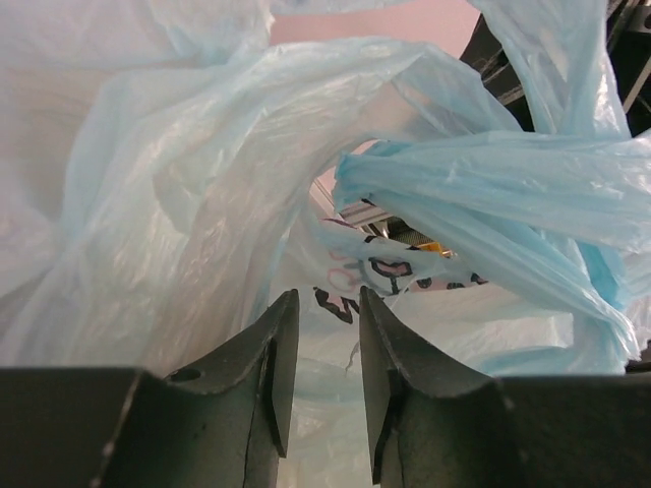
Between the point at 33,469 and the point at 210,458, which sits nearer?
the point at 33,469

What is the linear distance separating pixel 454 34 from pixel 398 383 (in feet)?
1.70

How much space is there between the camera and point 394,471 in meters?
0.07

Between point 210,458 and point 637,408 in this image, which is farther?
point 210,458

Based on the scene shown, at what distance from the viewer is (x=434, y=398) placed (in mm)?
42

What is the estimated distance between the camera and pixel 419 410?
4.9 centimetres

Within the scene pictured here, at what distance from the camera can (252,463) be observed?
0.07m

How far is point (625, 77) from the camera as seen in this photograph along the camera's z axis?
0.16m

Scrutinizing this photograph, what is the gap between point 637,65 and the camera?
154 mm

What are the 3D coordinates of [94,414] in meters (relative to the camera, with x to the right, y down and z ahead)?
(-0.019, 0.013, 0.031)

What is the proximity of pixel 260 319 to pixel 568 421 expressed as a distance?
87 millimetres

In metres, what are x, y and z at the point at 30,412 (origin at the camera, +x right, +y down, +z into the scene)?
(-0.024, 0.013, 0.031)

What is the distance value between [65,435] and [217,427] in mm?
24

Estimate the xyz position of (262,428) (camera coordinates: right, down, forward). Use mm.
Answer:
(-13, 36, 77)

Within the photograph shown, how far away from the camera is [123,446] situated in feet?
0.10

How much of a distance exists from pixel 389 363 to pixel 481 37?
0.491ft

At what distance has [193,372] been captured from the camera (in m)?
0.07

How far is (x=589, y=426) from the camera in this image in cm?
3.1

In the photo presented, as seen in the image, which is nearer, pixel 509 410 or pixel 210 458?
pixel 509 410

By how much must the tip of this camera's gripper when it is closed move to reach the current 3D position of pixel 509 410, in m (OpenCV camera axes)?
(0.016, -0.005, -0.117)

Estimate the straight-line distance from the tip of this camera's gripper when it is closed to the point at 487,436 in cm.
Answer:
11.5

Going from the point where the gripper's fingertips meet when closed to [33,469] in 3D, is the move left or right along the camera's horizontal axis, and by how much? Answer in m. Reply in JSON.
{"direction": "left", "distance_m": 0.020}

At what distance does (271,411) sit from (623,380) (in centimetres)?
6.7
